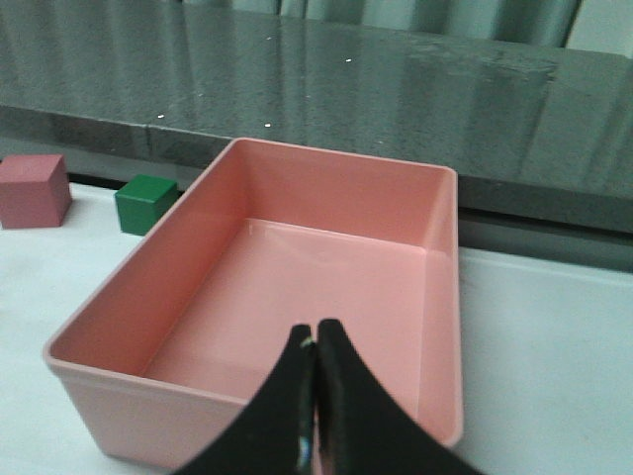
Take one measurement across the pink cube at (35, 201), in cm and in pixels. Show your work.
True size ≈ 8.1 cm
Edge pixels: (34, 156), (36, 227)
Size in pixels = √((36 − 34)² + (227 − 156)²) = 71 px
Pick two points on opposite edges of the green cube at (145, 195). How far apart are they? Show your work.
True size ≈ 6.9 cm
Edge pixels: (119, 224), (162, 178)
Size in pixels = √((162 − 119)² + (224 − 178)²) = 63 px
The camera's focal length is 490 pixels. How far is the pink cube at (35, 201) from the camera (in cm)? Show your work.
Depth = focal length × true size / size in pixels = 490 × 8.1 / 71 = 55.9 cm
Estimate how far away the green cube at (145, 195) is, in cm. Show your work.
Depth = focal length × true size / size in pixels = 490 × 6.9 / 63 = 53.7 cm
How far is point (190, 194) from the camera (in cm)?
43.3
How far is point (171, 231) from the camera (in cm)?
40.5
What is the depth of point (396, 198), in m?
0.522
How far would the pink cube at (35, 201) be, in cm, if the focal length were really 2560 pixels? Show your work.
Depth = focal length × true size / size in pixels = 2560 × 8.1 / 71 = 292.1 cm
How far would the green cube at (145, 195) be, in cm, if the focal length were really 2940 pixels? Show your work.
Depth = focal length × true size / size in pixels = 2940 × 6.9 / 63 = 322.0 cm
